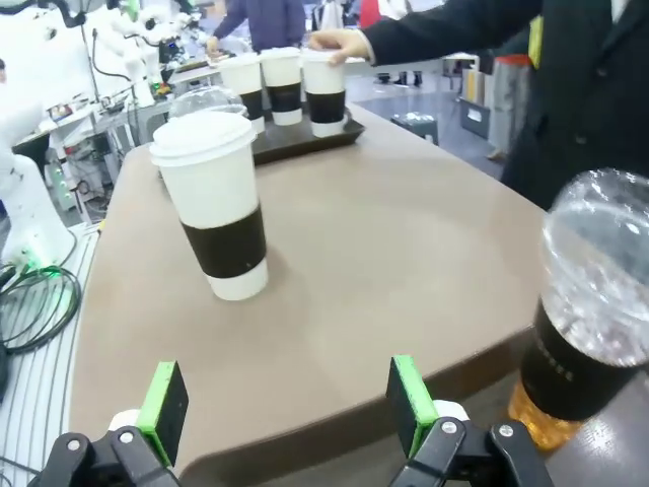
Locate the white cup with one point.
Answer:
(219,203)

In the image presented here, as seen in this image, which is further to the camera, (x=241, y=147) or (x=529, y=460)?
(x=241, y=147)

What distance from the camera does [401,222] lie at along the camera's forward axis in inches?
17.38

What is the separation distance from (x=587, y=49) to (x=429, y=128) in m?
2.081

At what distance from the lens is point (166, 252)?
1.419ft

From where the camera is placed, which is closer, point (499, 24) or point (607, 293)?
point (607, 293)

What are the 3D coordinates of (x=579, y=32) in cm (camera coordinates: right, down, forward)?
(33.9, -29.3, 34.0)

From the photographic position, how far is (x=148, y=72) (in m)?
2.134

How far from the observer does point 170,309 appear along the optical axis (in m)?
0.349

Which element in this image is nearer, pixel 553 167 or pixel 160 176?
pixel 553 167

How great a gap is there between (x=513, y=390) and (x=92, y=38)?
106.25 inches

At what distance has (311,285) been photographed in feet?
1.194

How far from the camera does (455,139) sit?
3.101m

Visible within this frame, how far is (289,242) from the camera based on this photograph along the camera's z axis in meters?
0.426

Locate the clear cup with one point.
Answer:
[594,315]

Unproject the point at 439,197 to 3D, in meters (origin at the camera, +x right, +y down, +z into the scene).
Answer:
(0.158, -0.077, 0.488)

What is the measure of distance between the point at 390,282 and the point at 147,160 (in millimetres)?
631

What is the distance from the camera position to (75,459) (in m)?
0.074

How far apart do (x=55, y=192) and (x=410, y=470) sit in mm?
3398
